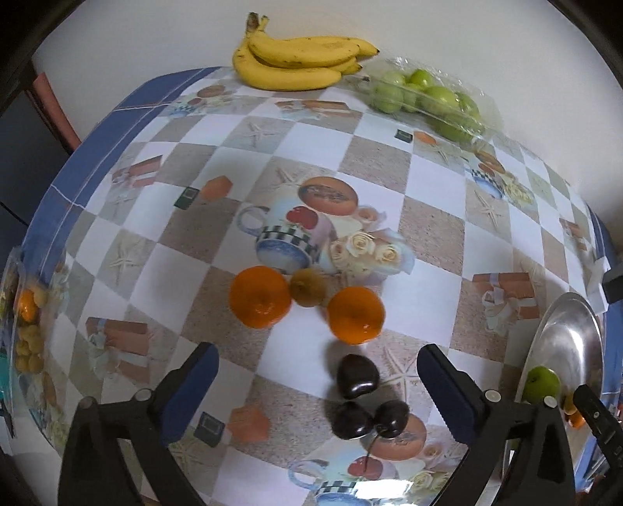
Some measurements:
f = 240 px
Verify: the point at 183,99 has smaller depth from the camera than the point at 265,304.
No

Which one's nearer, the point at 328,115 or the point at 259,171?
The point at 259,171

Pick the nearer of the point at 184,186 and the point at 231,343.
The point at 231,343

What's the length of the vector from the point at 328,115 to the point at 265,304 (cm)?
23.3 cm

How far into the scene is the point at 316,316, counting from the camera (cm)?
16.5 cm

